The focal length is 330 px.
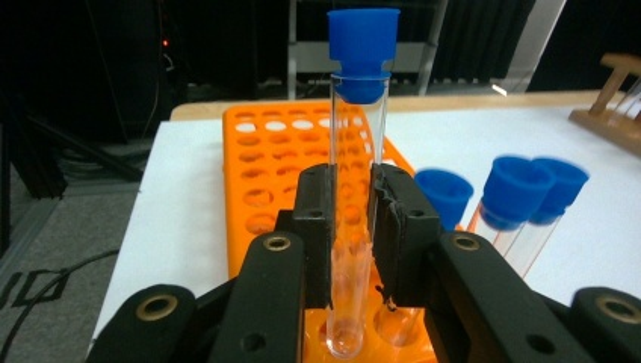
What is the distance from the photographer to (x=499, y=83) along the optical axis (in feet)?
8.13

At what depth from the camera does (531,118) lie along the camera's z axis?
0.44 m

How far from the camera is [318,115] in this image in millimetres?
286

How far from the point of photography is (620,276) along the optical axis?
22.4 centimetres

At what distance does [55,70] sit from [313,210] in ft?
4.39

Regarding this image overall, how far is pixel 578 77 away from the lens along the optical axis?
122.3cm

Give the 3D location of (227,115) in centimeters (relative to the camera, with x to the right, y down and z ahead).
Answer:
(-7.8, -5.6, 27.4)

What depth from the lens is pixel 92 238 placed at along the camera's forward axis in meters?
1.02

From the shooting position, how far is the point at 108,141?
4.034 feet

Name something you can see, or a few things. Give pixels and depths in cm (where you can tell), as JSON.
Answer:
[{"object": "clear test tube", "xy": [351, 136]}, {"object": "orange tube rack", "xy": [265, 162], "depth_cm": 22.0}]

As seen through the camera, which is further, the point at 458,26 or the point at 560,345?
the point at 458,26

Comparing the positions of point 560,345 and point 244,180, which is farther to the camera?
point 244,180

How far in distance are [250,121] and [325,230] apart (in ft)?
0.69

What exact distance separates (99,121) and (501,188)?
4.586ft

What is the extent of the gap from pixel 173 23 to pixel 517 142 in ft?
6.04

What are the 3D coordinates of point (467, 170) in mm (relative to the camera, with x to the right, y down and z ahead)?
(144, -12, 321)

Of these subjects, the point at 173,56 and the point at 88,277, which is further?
the point at 173,56

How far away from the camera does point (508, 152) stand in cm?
35.7
